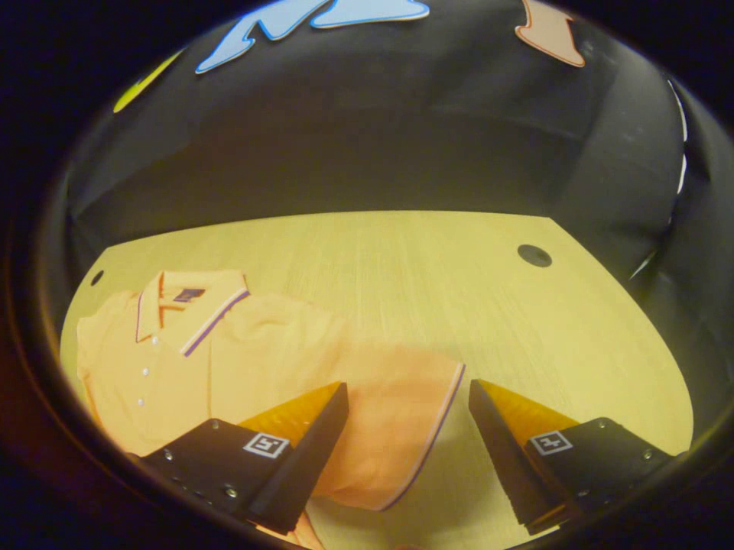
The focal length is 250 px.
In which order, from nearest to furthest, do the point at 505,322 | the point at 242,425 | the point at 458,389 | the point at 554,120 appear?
the point at 242,425 < the point at 458,389 < the point at 505,322 < the point at 554,120

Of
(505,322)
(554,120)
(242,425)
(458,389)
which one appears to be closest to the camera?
(242,425)

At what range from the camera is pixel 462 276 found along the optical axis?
0.244 metres

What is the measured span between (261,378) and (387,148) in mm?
331

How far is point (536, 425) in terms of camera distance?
6.7cm

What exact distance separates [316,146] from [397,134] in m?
0.110

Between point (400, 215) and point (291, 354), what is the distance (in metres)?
0.273

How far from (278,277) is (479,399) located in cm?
22.7

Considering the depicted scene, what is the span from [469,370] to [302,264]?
0.682 ft

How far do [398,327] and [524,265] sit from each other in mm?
188

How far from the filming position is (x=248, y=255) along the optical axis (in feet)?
0.952

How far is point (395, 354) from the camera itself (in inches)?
6.89

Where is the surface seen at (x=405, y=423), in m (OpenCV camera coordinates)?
(0.021, 0.109, 0.130)

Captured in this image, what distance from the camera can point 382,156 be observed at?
0.304 meters

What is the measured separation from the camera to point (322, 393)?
0.418ft

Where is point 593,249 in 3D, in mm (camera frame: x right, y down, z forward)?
(449, -65, 332)

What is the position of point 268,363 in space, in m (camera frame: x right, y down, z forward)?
(-0.079, 0.076, 0.168)

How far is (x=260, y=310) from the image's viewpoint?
8.51 inches

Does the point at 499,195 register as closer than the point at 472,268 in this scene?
No

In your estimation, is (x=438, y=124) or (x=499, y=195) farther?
(x=499, y=195)

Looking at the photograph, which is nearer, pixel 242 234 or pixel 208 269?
pixel 208 269

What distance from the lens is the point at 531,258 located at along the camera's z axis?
0.269 m

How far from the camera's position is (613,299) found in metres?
0.193
